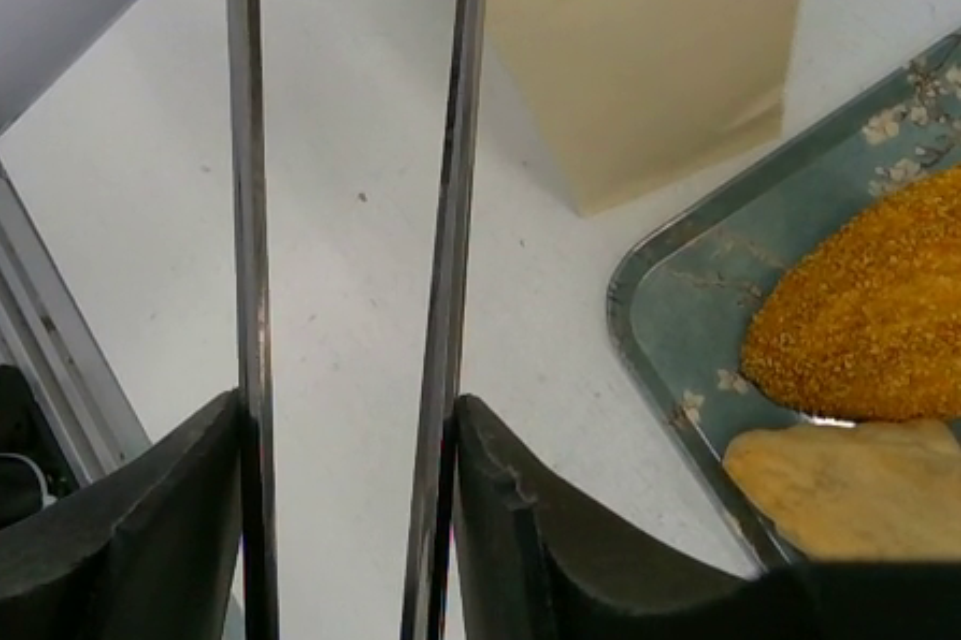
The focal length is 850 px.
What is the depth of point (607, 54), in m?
0.313
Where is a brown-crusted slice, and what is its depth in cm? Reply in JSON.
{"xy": [931, 308], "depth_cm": 34.1}
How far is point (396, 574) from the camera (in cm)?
47.3
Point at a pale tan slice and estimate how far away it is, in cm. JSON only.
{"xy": [880, 490], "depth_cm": 34.1}
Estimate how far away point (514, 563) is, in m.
0.080
